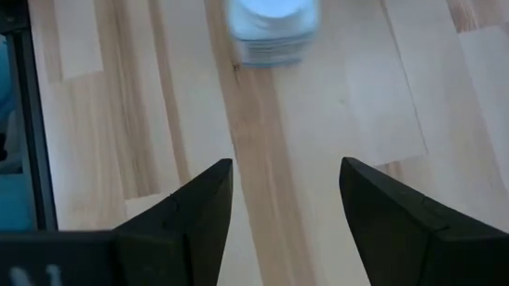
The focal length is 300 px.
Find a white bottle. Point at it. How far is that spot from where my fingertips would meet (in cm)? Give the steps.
Where the fingertips would meet: pixel (289, 172), depth ~ 10.9 cm
White bottle: pixel (273, 20), depth ~ 14.4 cm
Ahead = object depth - fingertip depth = 14.4 - 10.9 = 3.5 cm
Right of the fingertips ~ -0.4 cm
Down from the fingertips ~ -6.6 cm
Distance = sqrt(ahead**2 + right**2 + down**2) = sqrt(3.5**2 + (-0.4)**2 + (-6.6)**2) = 7.5 cm
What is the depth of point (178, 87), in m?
0.227
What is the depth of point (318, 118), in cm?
21.7
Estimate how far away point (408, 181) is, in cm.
20.8
